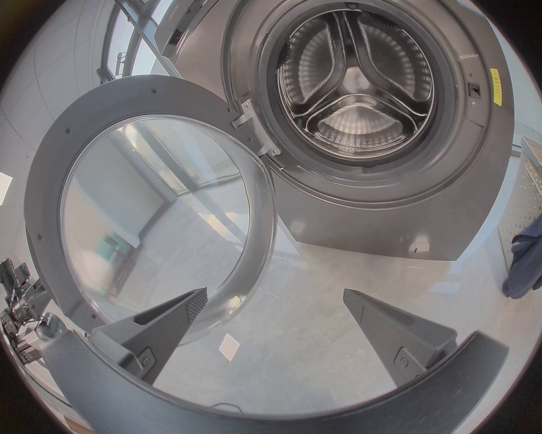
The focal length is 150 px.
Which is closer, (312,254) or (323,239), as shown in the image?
(323,239)

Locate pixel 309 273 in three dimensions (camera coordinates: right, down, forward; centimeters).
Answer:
(14.3, 20.9, 51.6)

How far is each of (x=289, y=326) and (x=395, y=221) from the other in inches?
17.33

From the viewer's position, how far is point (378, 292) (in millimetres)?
350

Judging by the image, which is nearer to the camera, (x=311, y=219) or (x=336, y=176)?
(x=336, y=176)

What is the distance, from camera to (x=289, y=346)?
366mm

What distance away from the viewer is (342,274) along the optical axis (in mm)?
449

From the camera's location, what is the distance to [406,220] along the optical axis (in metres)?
0.262

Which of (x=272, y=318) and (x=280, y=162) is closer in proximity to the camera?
(x=280, y=162)

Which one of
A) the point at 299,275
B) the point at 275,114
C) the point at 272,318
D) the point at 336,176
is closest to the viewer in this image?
the point at 275,114

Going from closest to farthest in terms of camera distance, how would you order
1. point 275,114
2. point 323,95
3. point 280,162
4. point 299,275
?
point 275,114 < point 280,162 < point 323,95 < point 299,275

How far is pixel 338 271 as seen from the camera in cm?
46.3

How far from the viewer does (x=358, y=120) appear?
1.256 feet

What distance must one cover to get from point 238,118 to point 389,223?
0.407 m

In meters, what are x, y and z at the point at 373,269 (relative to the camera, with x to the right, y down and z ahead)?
(0.332, 0.171, 0.401)

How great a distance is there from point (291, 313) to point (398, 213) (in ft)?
1.435

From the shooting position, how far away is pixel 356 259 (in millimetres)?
456

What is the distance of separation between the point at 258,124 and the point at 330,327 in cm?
56.5

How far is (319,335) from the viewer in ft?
1.157

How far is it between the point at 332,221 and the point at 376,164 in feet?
0.631

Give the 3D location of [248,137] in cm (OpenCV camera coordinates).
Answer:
(-4.6, -16.3, 27.7)

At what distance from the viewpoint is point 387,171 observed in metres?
0.218

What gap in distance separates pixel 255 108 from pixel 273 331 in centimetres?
62.9
